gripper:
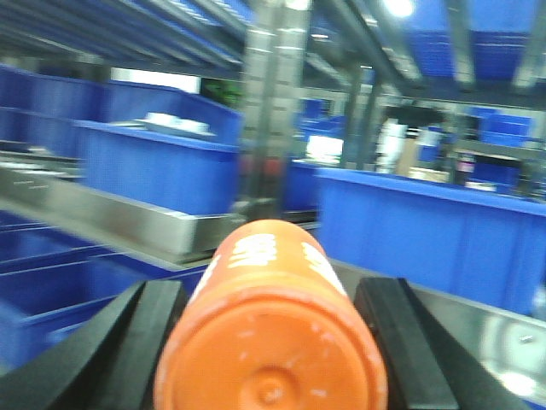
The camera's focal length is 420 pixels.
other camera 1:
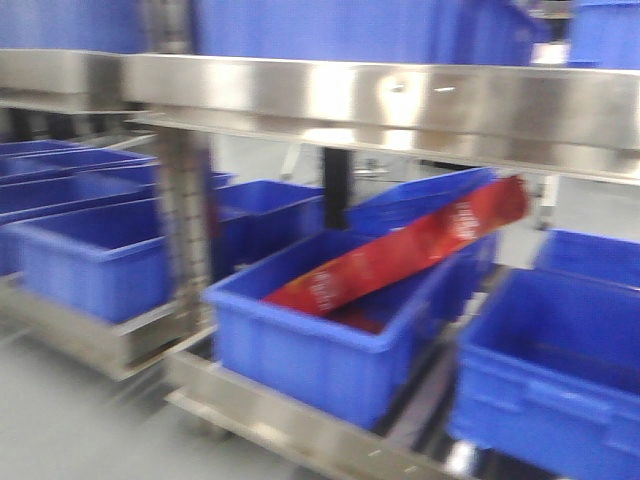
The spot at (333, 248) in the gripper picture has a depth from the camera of 28.1 in.
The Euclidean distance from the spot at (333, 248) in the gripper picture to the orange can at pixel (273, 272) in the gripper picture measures 25.1 in.
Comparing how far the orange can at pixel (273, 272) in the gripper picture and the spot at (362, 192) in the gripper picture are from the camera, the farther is the spot at (362, 192) in the gripper picture.
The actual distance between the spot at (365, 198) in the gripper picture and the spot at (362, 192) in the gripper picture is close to 0.4 in.
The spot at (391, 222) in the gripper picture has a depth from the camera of 25.9 in.
